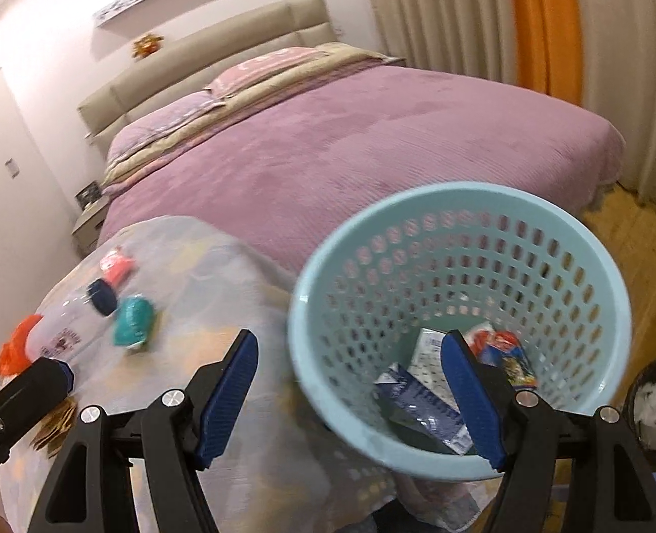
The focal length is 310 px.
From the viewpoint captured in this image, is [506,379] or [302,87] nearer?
[506,379]

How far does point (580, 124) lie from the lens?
0.62m

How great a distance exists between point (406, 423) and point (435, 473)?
179 mm

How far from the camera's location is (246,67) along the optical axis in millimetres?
1450

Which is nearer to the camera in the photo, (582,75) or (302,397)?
(302,397)

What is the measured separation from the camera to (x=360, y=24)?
6.463 ft

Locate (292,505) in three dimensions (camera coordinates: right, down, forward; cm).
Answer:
(-2.7, 15.4, 15.7)

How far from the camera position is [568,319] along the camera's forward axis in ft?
0.76

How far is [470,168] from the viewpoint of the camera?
595 millimetres

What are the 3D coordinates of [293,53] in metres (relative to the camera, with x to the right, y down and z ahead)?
(-0.228, -1.233, 1.501)

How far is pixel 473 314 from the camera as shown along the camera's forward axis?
38.9 cm

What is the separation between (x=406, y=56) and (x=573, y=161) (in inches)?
76.75

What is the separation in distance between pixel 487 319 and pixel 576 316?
6.50 inches

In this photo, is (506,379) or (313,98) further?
(313,98)

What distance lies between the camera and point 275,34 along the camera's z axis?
1.71m

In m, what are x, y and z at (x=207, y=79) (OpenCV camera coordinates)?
(-0.811, -1.202, 1.652)

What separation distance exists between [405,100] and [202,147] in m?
0.92

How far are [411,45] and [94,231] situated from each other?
2.62 meters

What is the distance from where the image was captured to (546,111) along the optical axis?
2.321 feet

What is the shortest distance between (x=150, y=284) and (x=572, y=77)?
5.866 feet

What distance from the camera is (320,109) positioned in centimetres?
114.6

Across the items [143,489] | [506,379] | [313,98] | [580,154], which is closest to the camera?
[506,379]

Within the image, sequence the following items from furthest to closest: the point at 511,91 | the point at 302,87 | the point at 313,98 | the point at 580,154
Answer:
the point at 302,87, the point at 313,98, the point at 511,91, the point at 580,154
